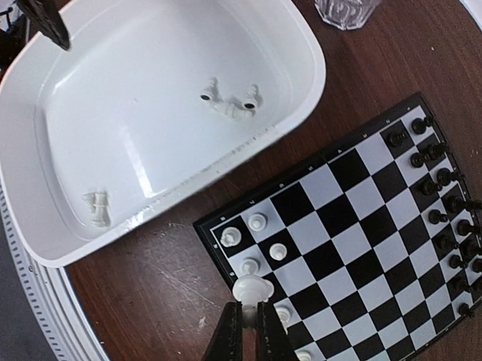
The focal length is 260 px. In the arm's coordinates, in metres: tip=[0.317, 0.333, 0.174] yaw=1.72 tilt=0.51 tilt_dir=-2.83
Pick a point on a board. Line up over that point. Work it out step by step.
Board: at (367, 283)
Where the gripper would land: (249, 315)
Offset right in the picture ≈ 0.105 m
Offset up in the picture ≈ -0.040 m, after correcting for the viewing angle (in raw pixels, the point is above the landing spot)
Picture right, in the arm's axes = (cos(yaw), sin(yaw)) = (cos(1.72), sin(1.72)) = (-0.149, 0.989)
Picture up, in the arm's axes = (-sin(yaw), cos(yaw)) = (-0.989, -0.149)
Move = offset right × picture right + offset up × picture up = 0.105 × (-0.149, 0.989) + (-0.040) × (-0.989, -0.149) = (0.024, 0.110) m
New position = tip + move = (0.317, 0.333) + (0.024, 0.110) = (0.341, 0.443) m
Distance to move = √(0.024² + 0.110²) = 0.113 m
Lined up already (within 0.02 m)? 0.113 ≥ 0.02, so no
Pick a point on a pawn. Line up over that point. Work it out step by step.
Pawn: at (419, 125)
Where the gripper would land: (249, 315)
Offset right in the picture ≈ 0.165 m
Offset up in the picture ≈ 0.117 m
Picture right, in the arm's axes = (cos(yaw), sin(yaw)) = (cos(1.72), sin(1.72)) = (-0.149, 0.989)
Picture up, in the arm's axes = (-sin(yaw), cos(yaw)) = (-0.989, -0.149)
Move = offset right × picture right + offset up × picture up = 0.165 × (-0.149, 0.989) + 0.117 × (-0.989, -0.149) = (-0.140, 0.146) m
New position = tip + move = (0.317, 0.333) + (-0.140, 0.146) = (0.177, 0.479) m
Distance to move = √((-0.140)² + 0.146²) = 0.202 m
Lined up already (within 0.02 m)? 0.202 ≥ 0.02, so no
